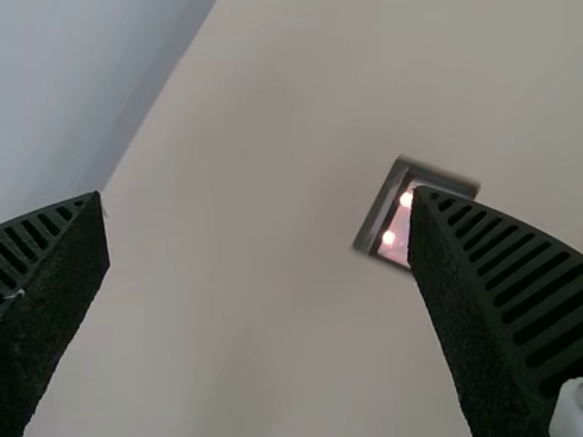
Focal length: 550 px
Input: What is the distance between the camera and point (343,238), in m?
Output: Somewhere near 0.314 m.
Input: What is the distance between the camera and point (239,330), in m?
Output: Somewhere near 0.318 m.
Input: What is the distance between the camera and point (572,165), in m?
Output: Somewhere near 0.282 m.
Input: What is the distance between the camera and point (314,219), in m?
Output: Somewhere near 0.324 m.
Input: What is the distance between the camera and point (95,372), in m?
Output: Somewhere near 0.342 m.
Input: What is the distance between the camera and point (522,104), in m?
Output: Somewhere near 0.302 m.
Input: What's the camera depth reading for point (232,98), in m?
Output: The depth is 0.376 m.
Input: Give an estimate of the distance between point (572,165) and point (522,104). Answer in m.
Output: roughly 0.045 m
